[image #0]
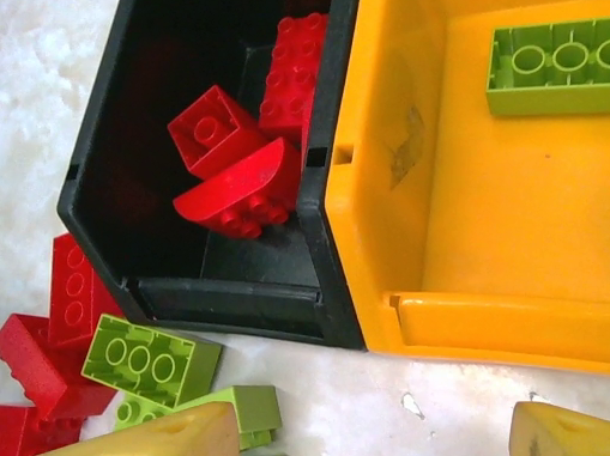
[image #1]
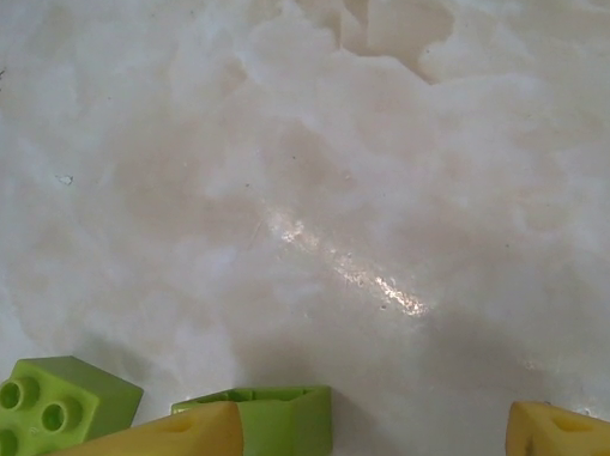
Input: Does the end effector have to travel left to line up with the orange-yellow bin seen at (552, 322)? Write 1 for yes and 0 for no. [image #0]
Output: 0
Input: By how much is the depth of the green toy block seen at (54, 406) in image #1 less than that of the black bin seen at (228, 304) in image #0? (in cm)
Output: 6.4
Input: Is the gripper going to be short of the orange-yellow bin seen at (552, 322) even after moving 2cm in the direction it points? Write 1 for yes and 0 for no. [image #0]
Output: 1
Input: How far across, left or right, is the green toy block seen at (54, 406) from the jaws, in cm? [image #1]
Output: left: 9.0
